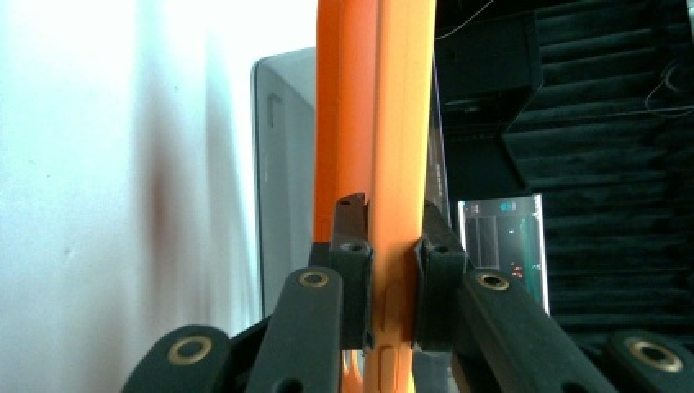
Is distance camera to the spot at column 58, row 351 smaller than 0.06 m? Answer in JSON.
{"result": false}
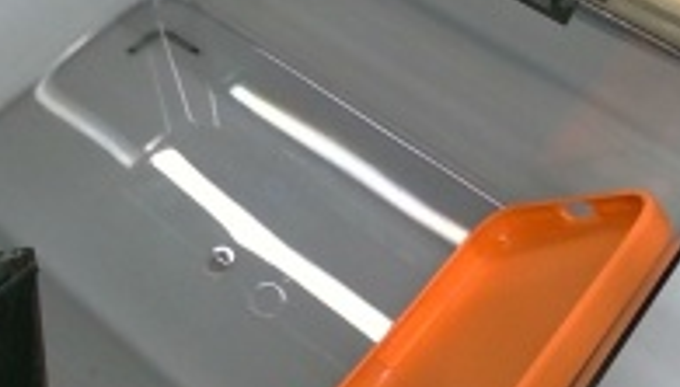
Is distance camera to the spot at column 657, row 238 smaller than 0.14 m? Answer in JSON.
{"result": false}
